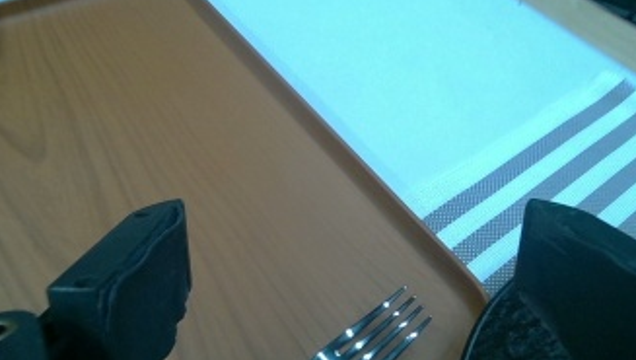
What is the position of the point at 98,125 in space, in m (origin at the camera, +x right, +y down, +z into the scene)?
(-0.135, -0.033, 0.260)

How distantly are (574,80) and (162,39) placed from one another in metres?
0.31

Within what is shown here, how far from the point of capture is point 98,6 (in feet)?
1.08

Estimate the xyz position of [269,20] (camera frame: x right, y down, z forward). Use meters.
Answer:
(-0.038, -0.126, 0.338)

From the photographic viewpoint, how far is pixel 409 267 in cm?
21.6

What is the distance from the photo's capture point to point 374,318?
199 millimetres

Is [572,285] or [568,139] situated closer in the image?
[572,285]

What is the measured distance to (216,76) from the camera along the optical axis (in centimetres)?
29.1

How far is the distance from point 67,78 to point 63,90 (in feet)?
0.04

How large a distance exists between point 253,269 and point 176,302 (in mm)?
130

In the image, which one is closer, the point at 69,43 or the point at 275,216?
the point at 275,216

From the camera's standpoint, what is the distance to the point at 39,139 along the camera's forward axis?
250 mm

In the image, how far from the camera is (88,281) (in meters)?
0.06

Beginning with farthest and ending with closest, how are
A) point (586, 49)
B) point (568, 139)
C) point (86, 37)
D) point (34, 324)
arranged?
point (586, 49) > point (86, 37) > point (568, 139) > point (34, 324)

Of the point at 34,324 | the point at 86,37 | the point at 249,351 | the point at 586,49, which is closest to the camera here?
the point at 34,324

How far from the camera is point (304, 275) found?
210mm

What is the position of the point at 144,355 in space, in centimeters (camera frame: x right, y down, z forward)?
(-3.0, 3.0, 7.1)

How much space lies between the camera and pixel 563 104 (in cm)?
30.3

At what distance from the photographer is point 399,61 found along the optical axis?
31.9 cm

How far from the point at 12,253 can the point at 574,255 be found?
239 mm

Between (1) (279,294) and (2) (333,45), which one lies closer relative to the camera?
(1) (279,294)

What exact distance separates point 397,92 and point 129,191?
0.19m

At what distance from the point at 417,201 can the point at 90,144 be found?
195 millimetres
